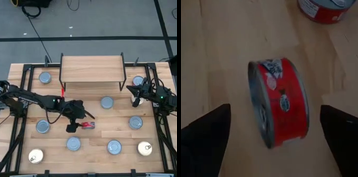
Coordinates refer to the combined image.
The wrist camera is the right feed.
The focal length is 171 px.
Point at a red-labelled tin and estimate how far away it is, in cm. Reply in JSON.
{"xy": [279, 100], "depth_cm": 12.9}
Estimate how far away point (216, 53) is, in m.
0.233
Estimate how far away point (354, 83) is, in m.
0.232
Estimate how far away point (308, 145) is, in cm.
19.8
